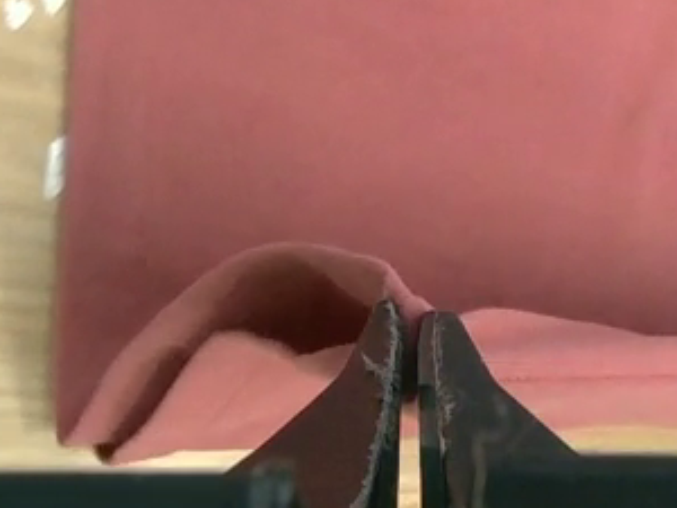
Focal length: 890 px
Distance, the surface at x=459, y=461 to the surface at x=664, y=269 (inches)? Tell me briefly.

distance from the surface at x=459, y=461 to the surface at x=664, y=269 is roughly 12.8in

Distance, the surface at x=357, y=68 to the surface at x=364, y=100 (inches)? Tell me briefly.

distance from the surface at x=357, y=68 to the surface at x=364, y=100 is roughly 0.4in

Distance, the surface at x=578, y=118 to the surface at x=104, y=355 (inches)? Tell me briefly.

distance from the surface at x=578, y=118 to the surface at x=104, y=355 is roughly 8.1in

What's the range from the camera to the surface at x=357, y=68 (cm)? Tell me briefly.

From the lens, the surface at x=357, y=68 is about 29.5cm away.

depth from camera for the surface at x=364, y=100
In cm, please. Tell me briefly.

Relative to the camera, the surface at x=364, y=100 sits at a depth of 29.6cm.

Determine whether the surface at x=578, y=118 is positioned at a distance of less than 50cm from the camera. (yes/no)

Yes.

